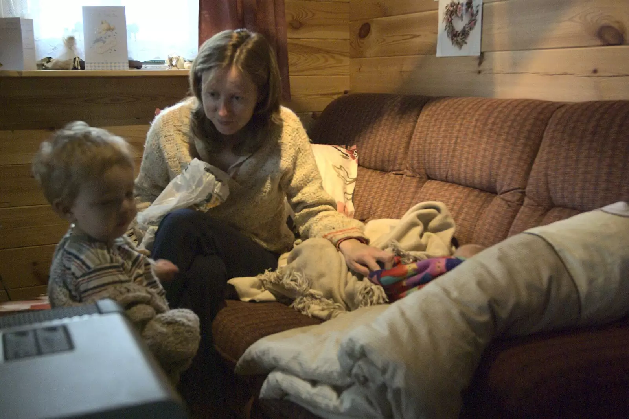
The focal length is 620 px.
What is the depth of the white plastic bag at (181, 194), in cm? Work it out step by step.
Endpoints: (138, 249), (220, 170)
True size ≈ 34.0 cm
Apparent size = √((220 − 138)² + (249 − 170)²) = 114 px
Distance from the camera = focal length × true size / apparent size = 620 × 34.0 / 114 = 184.9 cm
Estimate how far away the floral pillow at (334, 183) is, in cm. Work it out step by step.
Endpoints: (340, 145), (340, 212)
True size ≈ 26.1 cm
Apparent size = 212 − 145 = 67 px
Distance from the camera = focal length × true size / apparent size = 620 × 26.1 / 67 = 241.5 cm
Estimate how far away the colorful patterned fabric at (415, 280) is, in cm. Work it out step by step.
Endpoints: (381, 287), (464, 259)
True size ≈ 22.3 cm
Apparent size = √((464 − 381)² + (287 − 259)²) = 88 px
Distance from the camera = focal length × true size / apparent size = 620 × 22.3 / 88 = 157.1 cm
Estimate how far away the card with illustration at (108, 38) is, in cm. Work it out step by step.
Endpoints: (103, 6), (107, 70)
True size ≈ 25.4 cm
Apparent size = √((107 − 103)² + (70 − 6)²) = 64 px
Distance from the camera = focal length × true size / apparent size = 620 × 25.4 / 64 = 246.1 cm
